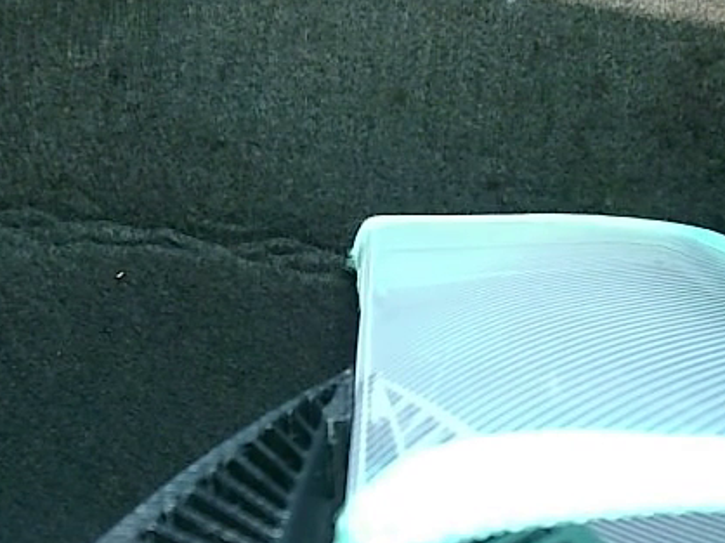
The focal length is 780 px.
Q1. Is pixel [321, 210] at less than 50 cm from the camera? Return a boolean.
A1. true

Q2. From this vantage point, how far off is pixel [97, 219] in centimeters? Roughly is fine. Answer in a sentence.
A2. From the viewpoint of this photo, pixel [97, 219] is 27 cm away.

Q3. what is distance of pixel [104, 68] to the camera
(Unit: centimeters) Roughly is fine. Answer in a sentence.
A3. Pixel [104, 68] appears at a camera distance of 28 cm.

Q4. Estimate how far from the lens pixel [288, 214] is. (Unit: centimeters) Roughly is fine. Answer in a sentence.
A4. From the lens, pixel [288, 214] is about 27 cm away.

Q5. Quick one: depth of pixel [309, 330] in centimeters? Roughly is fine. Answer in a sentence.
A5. The distance between the lens and pixel [309, 330] is 27 cm.

